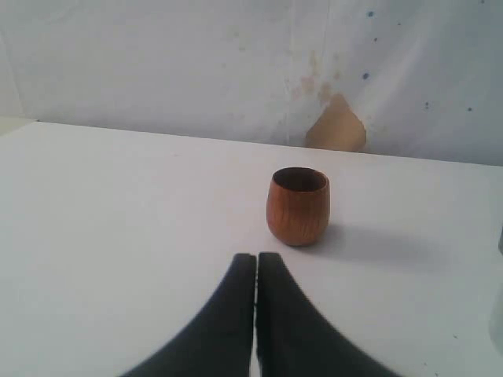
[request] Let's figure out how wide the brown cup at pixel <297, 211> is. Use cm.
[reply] 7.2
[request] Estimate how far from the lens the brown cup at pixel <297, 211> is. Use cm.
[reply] 42.6
